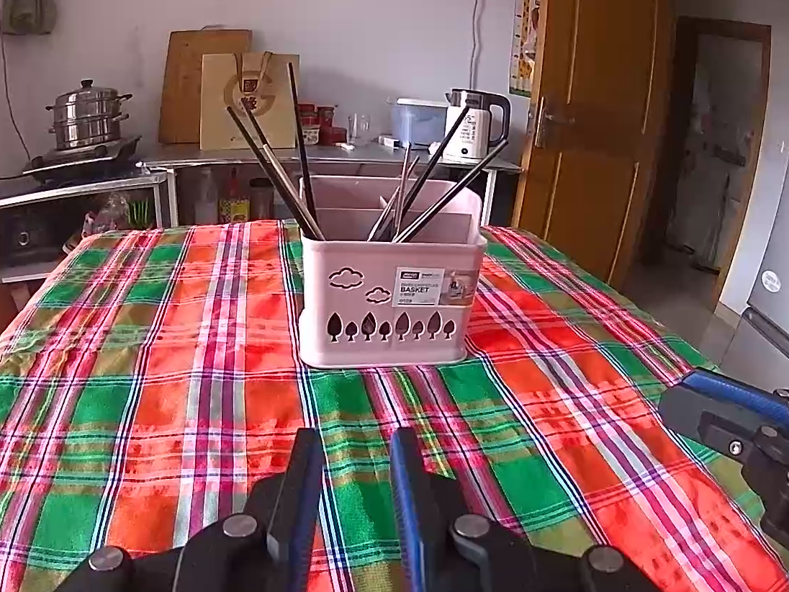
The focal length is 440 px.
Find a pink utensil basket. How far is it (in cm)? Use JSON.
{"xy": [379, 302], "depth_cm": 35.2}
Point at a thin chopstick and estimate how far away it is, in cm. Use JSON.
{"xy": [419, 224], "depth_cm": 35.0}
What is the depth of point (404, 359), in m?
0.38
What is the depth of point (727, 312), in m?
2.18
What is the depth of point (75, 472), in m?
0.24
